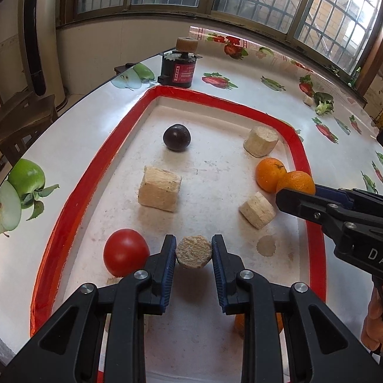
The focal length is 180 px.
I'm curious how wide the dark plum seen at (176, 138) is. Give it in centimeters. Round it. Maybe 3 cm.
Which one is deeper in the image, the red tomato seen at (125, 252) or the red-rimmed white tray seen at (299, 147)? The red-rimmed white tray is the more distant one.
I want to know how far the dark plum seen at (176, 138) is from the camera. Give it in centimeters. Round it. It's about 17 cm away.
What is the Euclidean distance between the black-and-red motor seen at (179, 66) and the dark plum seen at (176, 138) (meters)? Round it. Around 0.16 m, point to point.
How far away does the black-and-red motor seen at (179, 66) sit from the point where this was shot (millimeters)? Estimated at 239 mm.
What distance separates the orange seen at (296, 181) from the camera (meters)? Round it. 0.13 m or so.
